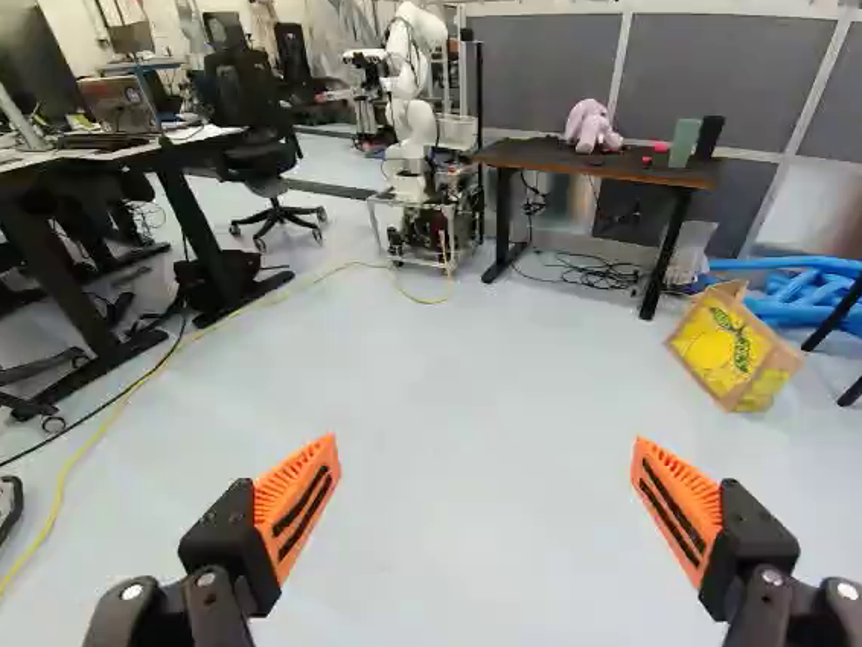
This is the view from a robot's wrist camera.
What is the true length of the bag, not its size in pixels in feet?
1.5

How far is the dark wooden table from where the picture was taken in feet?
5.3

Please give distance of the bag from the dark wooden table. Answer in feet.
3.5

